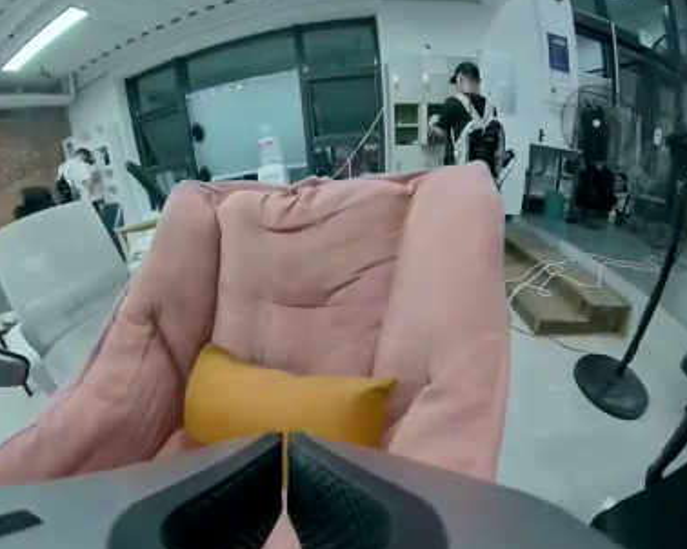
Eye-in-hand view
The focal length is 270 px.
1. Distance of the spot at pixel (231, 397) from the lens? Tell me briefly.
The range from the camera to the spot at pixel (231, 397) is 351 millimetres.
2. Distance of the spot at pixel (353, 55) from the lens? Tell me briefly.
The range from the camera to the spot at pixel (353, 55) is 2881 millimetres.
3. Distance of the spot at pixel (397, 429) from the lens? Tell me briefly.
The range from the camera to the spot at pixel (397, 429) is 278 millimetres.
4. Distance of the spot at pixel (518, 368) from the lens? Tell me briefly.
The range from the camera to the spot at pixel (518, 368) is 1175 millimetres.
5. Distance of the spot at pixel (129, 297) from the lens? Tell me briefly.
The range from the camera to the spot at pixel (129, 297) is 414 millimetres.
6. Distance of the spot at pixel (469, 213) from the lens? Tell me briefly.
The range from the camera to the spot at pixel (469, 213) is 345 millimetres.
